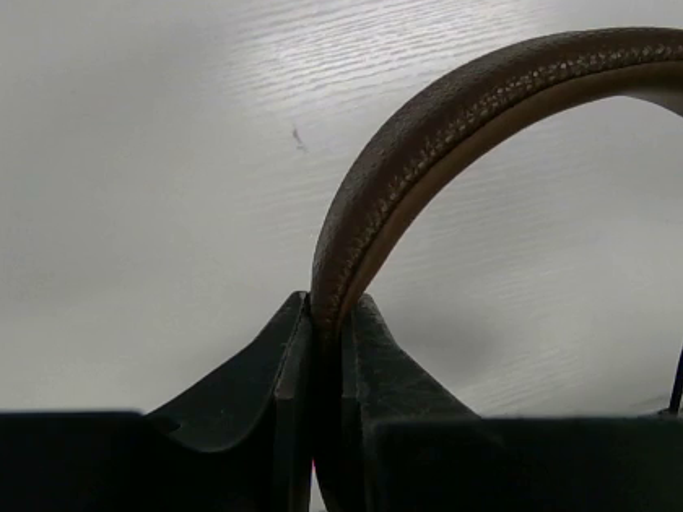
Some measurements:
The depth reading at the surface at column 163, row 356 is 315 mm.
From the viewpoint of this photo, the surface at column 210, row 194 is 319 mm away.
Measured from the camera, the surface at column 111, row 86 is 313 mm away.
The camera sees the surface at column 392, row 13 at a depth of 334 mm.
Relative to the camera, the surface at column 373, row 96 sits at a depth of 332 mm.
